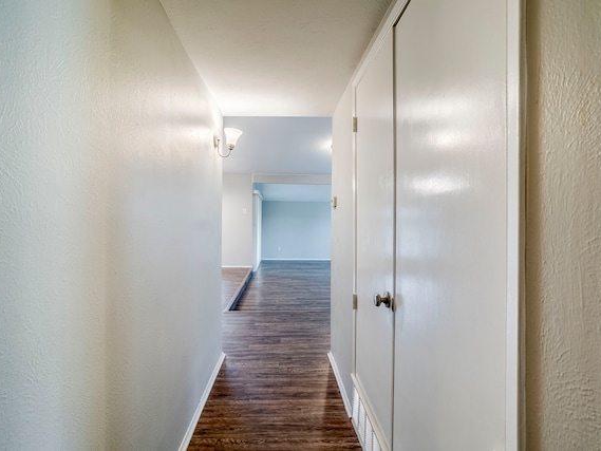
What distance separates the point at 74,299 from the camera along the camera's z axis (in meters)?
0.64

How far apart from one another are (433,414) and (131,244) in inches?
41.9

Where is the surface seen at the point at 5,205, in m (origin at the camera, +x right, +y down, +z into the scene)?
(-0.53, -0.04, 0.47)

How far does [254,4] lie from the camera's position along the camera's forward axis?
1.10 metres

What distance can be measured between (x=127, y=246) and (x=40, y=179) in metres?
0.35

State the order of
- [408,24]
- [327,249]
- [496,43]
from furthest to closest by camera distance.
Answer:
1. [327,249]
2. [408,24]
3. [496,43]

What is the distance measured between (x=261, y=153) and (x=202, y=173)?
9.63 ft

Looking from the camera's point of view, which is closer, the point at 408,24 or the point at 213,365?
the point at 408,24

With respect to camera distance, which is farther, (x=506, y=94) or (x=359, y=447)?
(x=359, y=447)

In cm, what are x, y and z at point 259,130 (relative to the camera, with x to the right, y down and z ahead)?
(-52, -119, 341)

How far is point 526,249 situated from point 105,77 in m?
1.09

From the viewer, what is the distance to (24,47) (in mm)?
503

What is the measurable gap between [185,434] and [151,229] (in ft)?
3.76

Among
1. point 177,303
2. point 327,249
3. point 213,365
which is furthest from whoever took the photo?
point 327,249

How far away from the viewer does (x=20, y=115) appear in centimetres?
50

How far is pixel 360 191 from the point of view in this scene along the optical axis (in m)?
1.54

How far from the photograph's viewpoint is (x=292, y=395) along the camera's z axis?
188cm

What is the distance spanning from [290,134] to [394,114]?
8.45 ft

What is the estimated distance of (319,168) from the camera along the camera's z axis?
543cm

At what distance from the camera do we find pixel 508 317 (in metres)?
0.53

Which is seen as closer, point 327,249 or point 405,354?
point 405,354

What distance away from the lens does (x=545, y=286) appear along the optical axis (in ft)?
1.65

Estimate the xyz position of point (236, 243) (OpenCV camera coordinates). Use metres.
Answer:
(-1.55, 0.42, 6.50)
